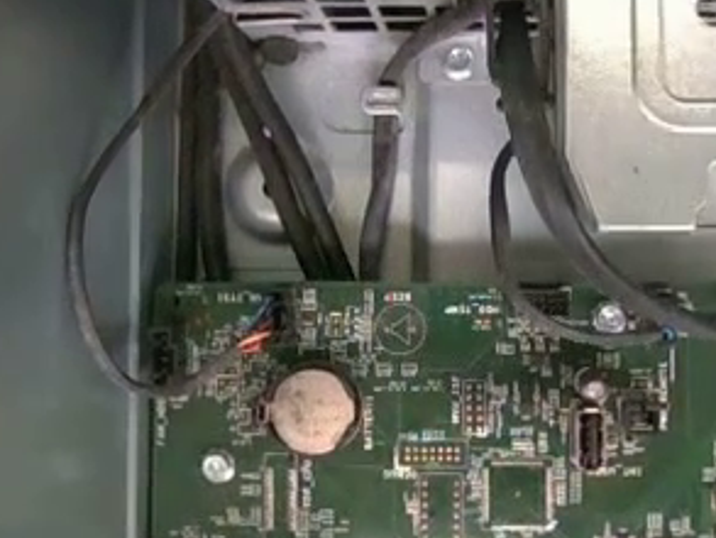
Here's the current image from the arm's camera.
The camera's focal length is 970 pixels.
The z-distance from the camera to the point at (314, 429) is 23.3 cm.
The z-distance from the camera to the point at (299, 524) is 23.9 cm.
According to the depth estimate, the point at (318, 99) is 25.7 cm from the camera.
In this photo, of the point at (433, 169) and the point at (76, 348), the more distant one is the point at (433, 169).
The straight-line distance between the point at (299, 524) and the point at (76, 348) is 7.0 cm.
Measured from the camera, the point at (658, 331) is 22.6 cm away.
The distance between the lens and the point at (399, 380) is 23.6 cm.
